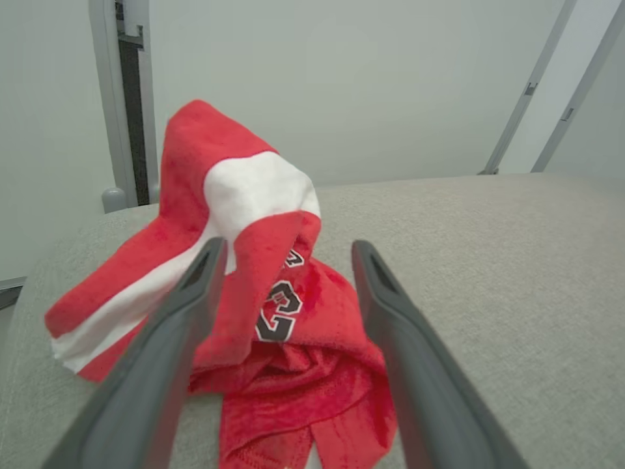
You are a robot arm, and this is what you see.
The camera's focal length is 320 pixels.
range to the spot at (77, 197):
0.518 metres
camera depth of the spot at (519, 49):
0.859 metres
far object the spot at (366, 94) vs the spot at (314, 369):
the spot at (366, 94)
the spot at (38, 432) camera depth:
0.157 metres
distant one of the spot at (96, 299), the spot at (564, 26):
the spot at (564, 26)
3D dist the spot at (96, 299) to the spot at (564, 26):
1.116 metres
